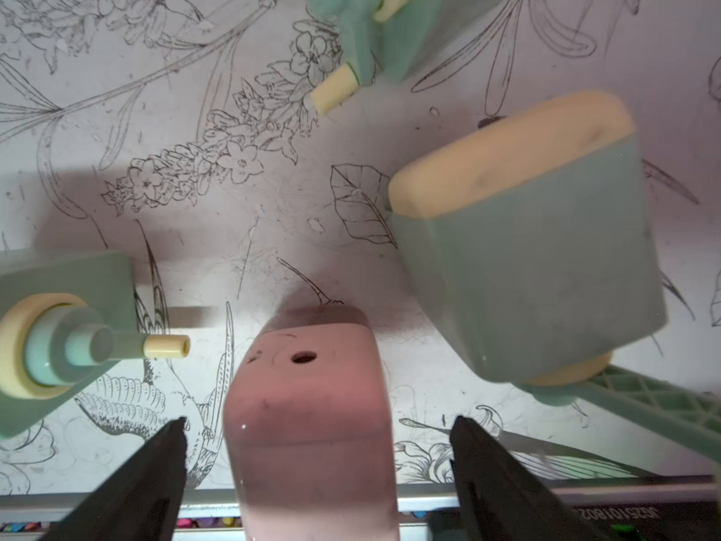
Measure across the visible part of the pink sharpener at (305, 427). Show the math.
Physical size ≈ 5.0 cm
Endpoints: (224, 433), (390, 421)
Size in pixels = sqrt((390 - 224)^2 + (433 - 421)^2) = 166 px
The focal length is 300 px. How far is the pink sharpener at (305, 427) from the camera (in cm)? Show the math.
Depth = focal length * physical size / size in pixels = 300 * 5.0 / 166 = 9.0 cm
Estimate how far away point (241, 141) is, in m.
0.154
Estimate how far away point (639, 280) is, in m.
0.077
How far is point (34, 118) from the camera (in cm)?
15.8
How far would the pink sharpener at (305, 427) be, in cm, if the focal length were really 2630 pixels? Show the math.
Depth = focal length * physical size / size in pixels = 2630 * 5.0 / 166 = 79.2 cm
